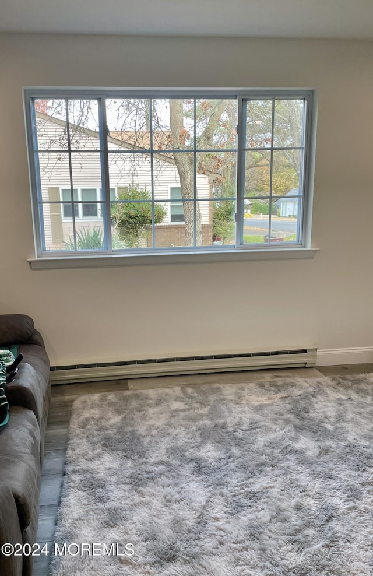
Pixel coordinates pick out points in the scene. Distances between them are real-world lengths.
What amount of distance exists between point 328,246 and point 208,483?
208 centimetres

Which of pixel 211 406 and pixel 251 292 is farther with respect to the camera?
pixel 251 292

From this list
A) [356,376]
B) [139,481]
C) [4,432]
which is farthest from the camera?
[356,376]

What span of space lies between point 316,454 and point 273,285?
143 centimetres

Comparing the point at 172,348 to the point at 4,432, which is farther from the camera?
the point at 172,348

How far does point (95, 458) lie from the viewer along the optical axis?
2.23m

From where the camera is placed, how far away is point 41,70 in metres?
2.82

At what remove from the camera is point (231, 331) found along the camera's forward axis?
3.38 m

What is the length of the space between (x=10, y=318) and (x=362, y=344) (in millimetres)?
2754

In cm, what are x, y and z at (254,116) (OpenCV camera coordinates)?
(51, -128, 319)

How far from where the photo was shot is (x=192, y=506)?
189cm

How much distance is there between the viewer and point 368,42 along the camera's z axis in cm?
308

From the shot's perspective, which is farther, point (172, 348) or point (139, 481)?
point (172, 348)

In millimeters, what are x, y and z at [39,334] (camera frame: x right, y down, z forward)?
(-991, 312, 2865)

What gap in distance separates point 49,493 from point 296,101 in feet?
9.98

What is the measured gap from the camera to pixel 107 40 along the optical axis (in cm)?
285

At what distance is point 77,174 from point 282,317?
6.29 ft

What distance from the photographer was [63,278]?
3096mm

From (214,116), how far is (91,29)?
3.30 ft

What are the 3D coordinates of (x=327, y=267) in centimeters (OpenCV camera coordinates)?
(113, -16, 339)

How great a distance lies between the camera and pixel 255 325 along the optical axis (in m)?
3.40

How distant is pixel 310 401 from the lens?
9.34ft

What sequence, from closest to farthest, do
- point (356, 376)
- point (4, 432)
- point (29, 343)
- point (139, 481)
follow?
point (4, 432)
point (139, 481)
point (29, 343)
point (356, 376)
